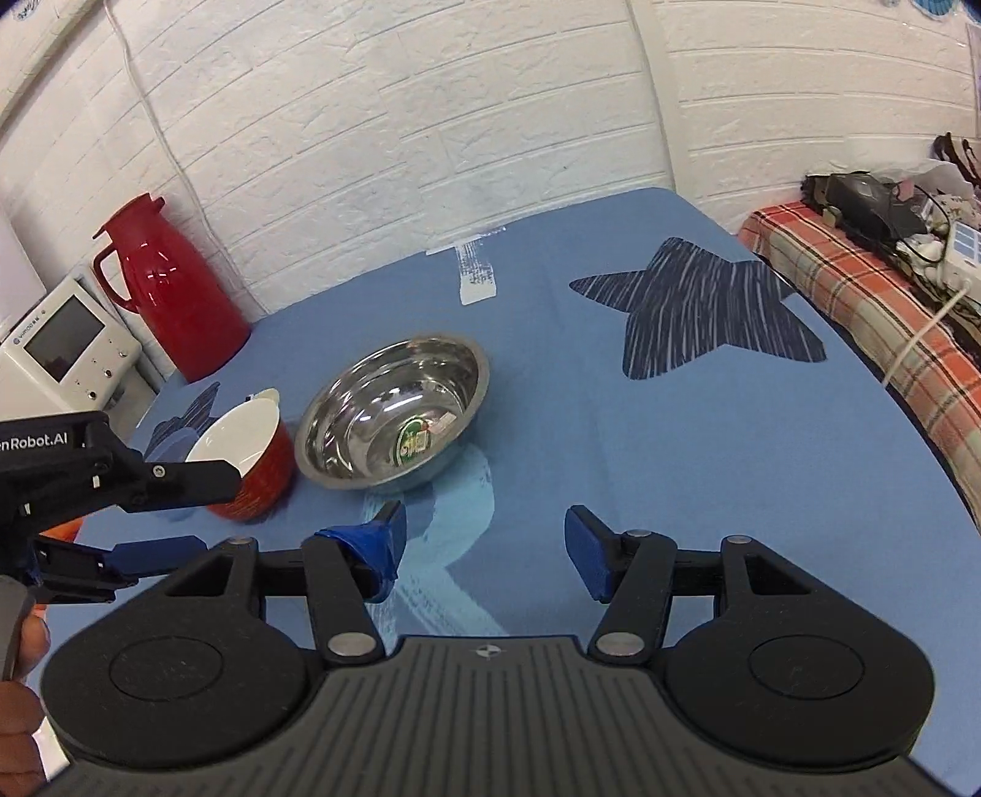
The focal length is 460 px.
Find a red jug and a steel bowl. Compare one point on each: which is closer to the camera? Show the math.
Red jug: pixel (175, 292), depth ≈ 53.7 cm
Steel bowl: pixel (386, 427), depth ≈ 34.1 cm
Compare the depths: 34.1 < 53.7
Closer to the camera: steel bowl
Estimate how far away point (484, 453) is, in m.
0.302
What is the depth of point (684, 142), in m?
0.527
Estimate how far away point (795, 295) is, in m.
0.309
